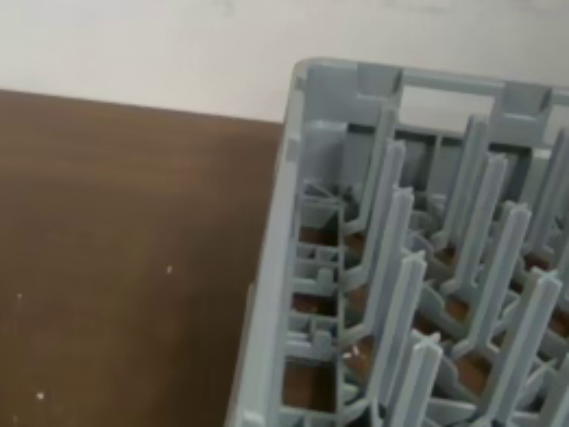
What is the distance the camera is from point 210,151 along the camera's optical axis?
56.3 cm

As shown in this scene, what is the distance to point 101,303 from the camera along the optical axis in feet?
1.256

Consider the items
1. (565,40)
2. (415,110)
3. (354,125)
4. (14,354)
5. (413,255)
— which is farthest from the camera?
(565,40)

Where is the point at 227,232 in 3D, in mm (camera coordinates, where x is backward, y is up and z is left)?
(-463, -12, 38)

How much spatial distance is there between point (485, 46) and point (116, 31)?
0.303m

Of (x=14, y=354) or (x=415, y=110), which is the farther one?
(x=415, y=110)

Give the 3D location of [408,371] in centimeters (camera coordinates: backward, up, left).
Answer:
(-24.0, -5.2, -4.1)

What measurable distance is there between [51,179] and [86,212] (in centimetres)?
5.3

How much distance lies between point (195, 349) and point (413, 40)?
337 millimetres

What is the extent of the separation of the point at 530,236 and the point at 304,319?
0.579 feet

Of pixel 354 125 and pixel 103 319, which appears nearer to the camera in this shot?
pixel 103 319

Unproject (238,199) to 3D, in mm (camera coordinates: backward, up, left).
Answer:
(-502, 10, 34)

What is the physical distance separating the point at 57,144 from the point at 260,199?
16.9 centimetres

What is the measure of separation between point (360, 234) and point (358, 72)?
10.3cm

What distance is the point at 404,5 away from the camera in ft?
1.855

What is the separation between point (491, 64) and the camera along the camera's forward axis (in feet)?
1.924

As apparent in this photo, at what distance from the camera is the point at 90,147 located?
54.3 centimetres

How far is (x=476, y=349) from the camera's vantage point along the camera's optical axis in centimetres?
36.3

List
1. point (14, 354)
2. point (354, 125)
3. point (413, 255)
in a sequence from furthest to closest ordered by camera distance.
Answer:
1. point (354, 125)
2. point (14, 354)
3. point (413, 255)

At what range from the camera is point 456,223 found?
46.7cm

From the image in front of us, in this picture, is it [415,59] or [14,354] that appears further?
[415,59]

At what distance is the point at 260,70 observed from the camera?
0.597 m

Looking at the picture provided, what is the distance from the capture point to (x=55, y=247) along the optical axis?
42.4cm
